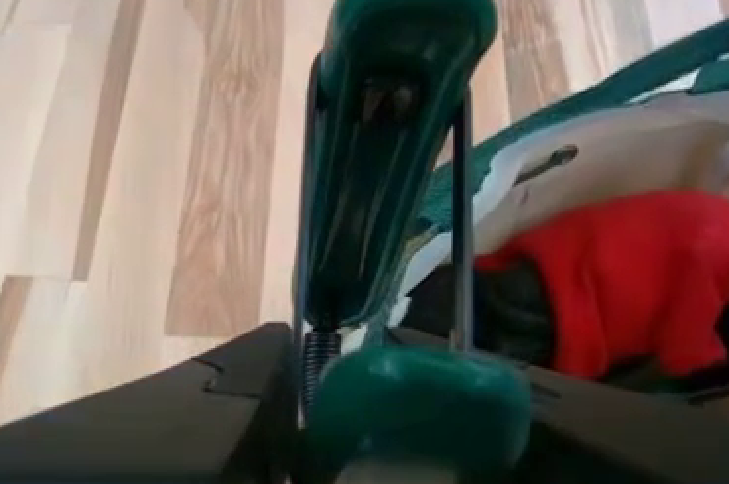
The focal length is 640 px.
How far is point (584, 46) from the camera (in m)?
0.378
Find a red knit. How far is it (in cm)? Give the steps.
Pixel: (647, 258)
Edges: (631, 196), (635, 355)
Span in the image = √((635 - 631)² + (355 - 196)²) = 159 px
Actual span ≈ 4.9 cm
Distance = focal length · actual span / span in the image = 640 · 4.9 / 159 = 19.7 cm
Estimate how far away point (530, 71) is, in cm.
37.1
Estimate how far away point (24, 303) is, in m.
0.325
